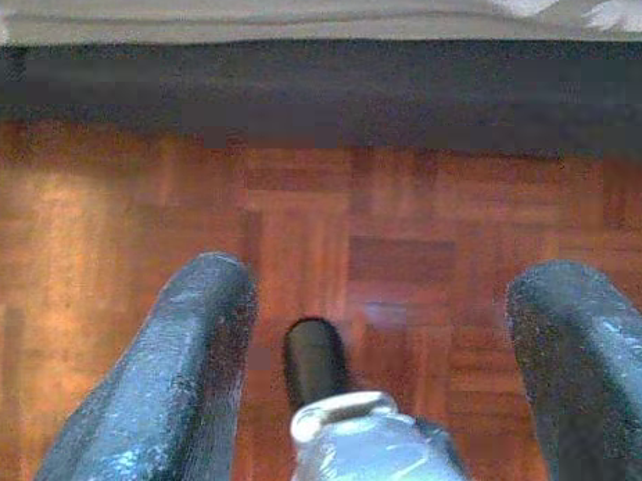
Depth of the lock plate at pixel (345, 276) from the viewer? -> I can't see the lock plate here.
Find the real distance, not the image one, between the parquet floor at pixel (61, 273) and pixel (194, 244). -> 16.1 centimeters
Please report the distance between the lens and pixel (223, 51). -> 41.2 centimeters
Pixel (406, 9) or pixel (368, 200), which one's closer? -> pixel (406, 9)
